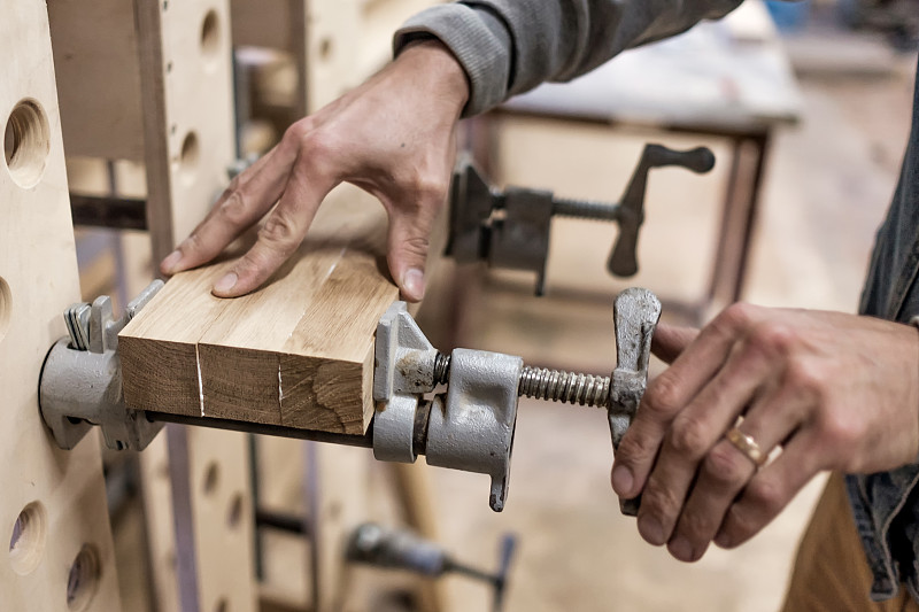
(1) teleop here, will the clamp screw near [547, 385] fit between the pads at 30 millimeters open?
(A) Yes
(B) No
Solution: A
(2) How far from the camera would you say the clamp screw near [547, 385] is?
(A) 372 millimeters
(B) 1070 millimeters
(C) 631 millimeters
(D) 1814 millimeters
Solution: C
